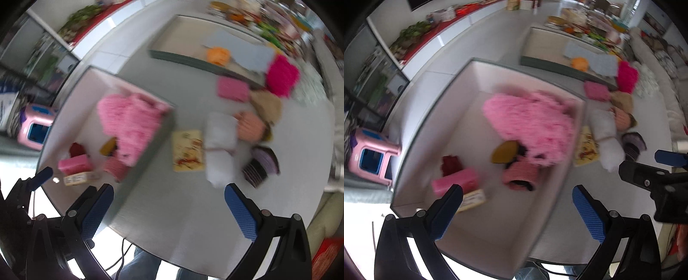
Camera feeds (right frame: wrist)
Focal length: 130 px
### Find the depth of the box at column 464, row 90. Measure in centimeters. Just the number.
20.7

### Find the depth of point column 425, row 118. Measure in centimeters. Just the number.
14.8

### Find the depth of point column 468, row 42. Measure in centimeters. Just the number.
106.6

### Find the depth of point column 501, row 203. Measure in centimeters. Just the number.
21.4

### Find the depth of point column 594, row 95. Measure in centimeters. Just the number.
26.6

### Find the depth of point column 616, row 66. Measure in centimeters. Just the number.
26.3

